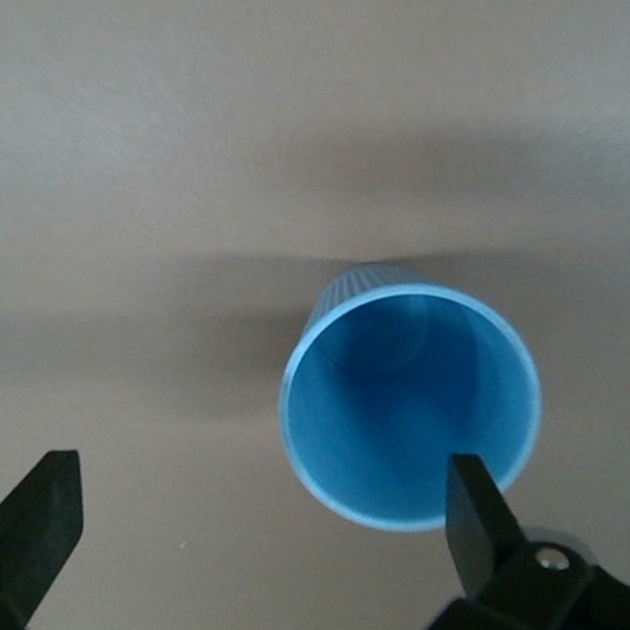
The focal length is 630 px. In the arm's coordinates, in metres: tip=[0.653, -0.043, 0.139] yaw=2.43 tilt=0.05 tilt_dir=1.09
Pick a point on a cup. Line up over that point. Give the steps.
Cup: pixel (407, 375)
Going straight down, the gripper lands at: (278, 341)
Gap right in the picture ≈ 0.061 m
Gap up in the picture ≈ -0.015 m
Picture right, in the arm's axes = (cos(yaw), sin(yaw)) = (cos(2.43), sin(2.43)) = (-0.757, 0.653)
Picture up, in the arm's axes = (-sin(yaw), cos(yaw)) = (-0.653, -0.757)
Move = gap right * picture right + gap up * picture up = 0.061 * (-0.757, 0.653) + (-0.015) * (-0.653, -0.757) = (-0.036, 0.051) m
New position = tip + move = (0.653, -0.043) + (-0.036, 0.051) = (0.617, 0.008) m
Length of the move = sqrt((-0.036)^2 + 0.051^2) = 0.062 m
Already lined up (within 0.02 m)? 0.062 >= 0.02, so no
